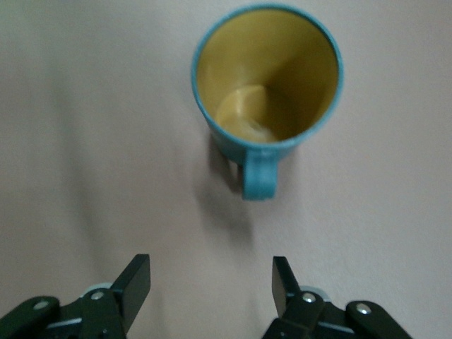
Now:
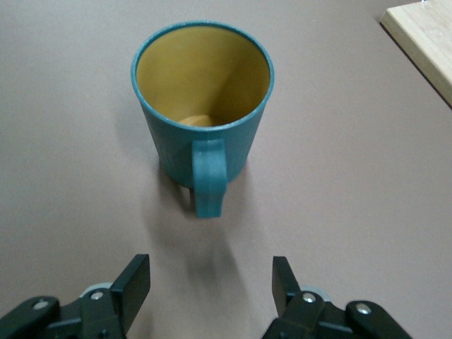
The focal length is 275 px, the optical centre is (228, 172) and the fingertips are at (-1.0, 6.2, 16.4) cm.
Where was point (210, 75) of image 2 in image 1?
[272, 53]
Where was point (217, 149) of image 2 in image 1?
[270, 161]
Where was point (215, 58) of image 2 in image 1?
[279, 39]
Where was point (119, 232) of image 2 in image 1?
[172, 197]
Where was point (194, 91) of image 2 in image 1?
[254, 65]
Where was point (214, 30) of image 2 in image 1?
[283, 14]
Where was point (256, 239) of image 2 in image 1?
[293, 222]
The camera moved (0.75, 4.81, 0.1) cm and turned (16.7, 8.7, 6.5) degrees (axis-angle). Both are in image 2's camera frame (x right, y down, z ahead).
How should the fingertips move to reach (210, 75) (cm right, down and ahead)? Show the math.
Same point in image 1: (272, 53)
Lens distortion: small
Without the rotation = (272, 53) rotated by (-16.7, -8.7, -6.5) degrees = (220, 139)
Shift in y = 139 − 75 = 64 px
Pixels from centre = 139 − 172 = -33 px
Depth = (focal length × move down − pixels from centre × move ahead) ÷ shift = (275 × 4.81 − (-33) × 0.1) ÷ 64 = (1322.75 − (-3.3)) ÷ 64 = 1326.05 ÷ 64 = 20.7 cm
Right of the camera = (x − centre x) × depth ÷ focal length = (210 − 228) × 20.7 ÷ 275 = -1.4 cm
Down from the camera = (y − centre y) × depth ÷ focal length = (75 − 172) × 20.7 ÷ 275 = -7.3 cm
From the fingertips = (right, down, depth) − fingertips = (-1.4, -7.3, 20.7) − (-1.0, 6.2, 16.4) = (-0.4, -13.5, 4.3) cm
Between the fingers? no
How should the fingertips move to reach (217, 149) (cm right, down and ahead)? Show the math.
Same point in image 1: (270, 161)
Lens distortion: small
Without the rotation = (270, 161) rotated by (-16.7, -8.7, -6.5) degrees = (231, 240)
Shift in y = 240 − 149 = 91 px
Pixels from centre = 240 − 172 = 68 px
Depth = (focal length × move down − pixels from centre × move ahead) ÷ shift = (275 × 4.81 − 68 × 0.1) ÷ 91 = (1322.75 − 6.8) ÷ 91 = 1315.95 ÷ 91 = 14.5 cm
Right of the camera = (x − centre x) × depth ÷ focal length = (217 − 228) × 14.5 ÷ 275 = -0.6 cm
Down from the camera = (y − centre y) × depth ÷ focal length = (149 − 172) × 14.5 ÷ 275 = -1.2 cm
From the fingertips = (right, down, depth) − fingertips = (-0.6, -1.2, 14.5) − (-1.0, 6.2, 16.4) = (0.4, -7.4, -1.9) cm
Between the fingers? no
